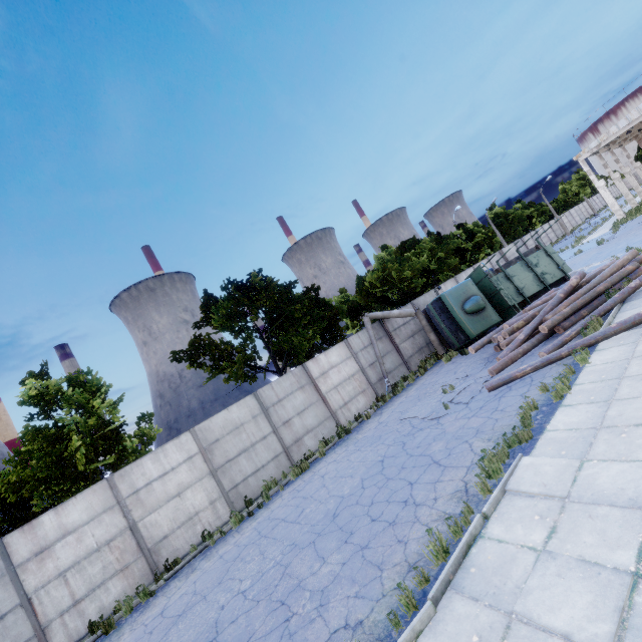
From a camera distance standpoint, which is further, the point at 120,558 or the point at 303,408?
the point at 303,408

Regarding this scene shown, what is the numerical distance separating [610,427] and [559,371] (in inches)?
141

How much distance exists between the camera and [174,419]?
7856cm

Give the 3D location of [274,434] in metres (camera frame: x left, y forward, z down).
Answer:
(2.03, 13.99, 4.96)

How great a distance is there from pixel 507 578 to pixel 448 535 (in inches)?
43.3

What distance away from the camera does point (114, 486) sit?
1092 centimetres

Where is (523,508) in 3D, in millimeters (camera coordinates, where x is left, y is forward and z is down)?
(-3289, 5223, 3044)

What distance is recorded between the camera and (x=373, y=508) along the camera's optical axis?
7.63 metres

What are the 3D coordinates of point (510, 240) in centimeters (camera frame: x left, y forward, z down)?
(-3072, 5216, -1312)

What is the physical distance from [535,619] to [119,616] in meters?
11.4

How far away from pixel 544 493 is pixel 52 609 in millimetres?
13431

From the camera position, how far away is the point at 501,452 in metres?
6.49

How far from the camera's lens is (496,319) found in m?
16.3

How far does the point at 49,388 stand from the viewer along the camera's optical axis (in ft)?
42.3

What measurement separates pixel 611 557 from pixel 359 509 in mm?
5144

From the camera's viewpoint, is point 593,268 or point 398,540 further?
point 593,268

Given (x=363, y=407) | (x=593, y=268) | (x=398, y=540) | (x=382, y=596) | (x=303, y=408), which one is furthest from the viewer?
(x=593, y=268)

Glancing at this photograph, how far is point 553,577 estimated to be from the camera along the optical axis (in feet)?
12.9

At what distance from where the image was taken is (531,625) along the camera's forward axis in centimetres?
361

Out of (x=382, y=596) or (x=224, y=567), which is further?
(x=224, y=567)

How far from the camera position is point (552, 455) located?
6.01m

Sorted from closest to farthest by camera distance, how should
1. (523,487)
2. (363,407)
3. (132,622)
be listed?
(523,487)
(132,622)
(363,407)

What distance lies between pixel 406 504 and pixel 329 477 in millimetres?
4311
